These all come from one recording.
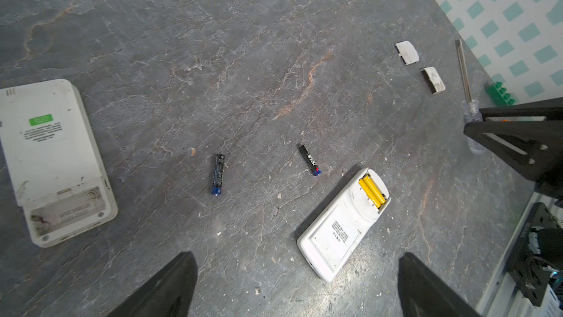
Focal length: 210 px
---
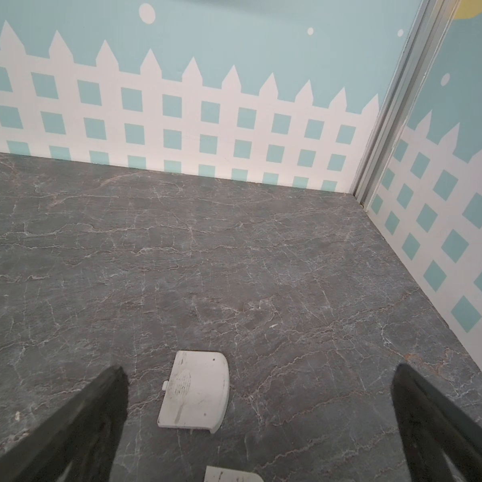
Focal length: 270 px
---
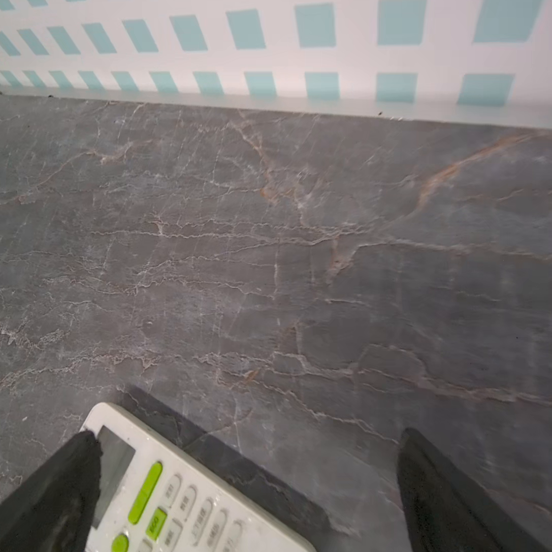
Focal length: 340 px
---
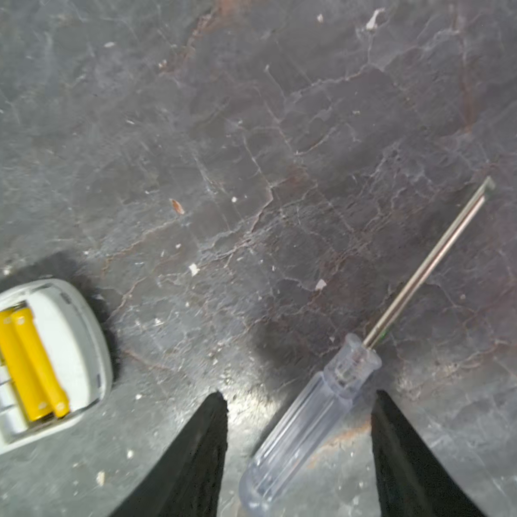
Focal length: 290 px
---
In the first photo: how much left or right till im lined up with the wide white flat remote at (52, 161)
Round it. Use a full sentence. Relative to the jaws, the side-to-side position of the wide white flat remote at (52, 161) is 21 cm to the left.
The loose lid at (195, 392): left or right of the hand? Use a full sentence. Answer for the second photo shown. Horizontally, the loose lid at (195, 392) is offset from the gripper to the left.
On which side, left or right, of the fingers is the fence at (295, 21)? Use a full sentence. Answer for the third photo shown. For alignment with the fence at (295, 21), the direction of travel is right.
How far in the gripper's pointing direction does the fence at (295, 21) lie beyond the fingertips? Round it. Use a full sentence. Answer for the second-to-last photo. Only counting the approach direction, the fence at (295, 21) is forward of the fingertip plane by 25 cm.
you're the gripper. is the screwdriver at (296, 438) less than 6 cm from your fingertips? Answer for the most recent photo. Yes.
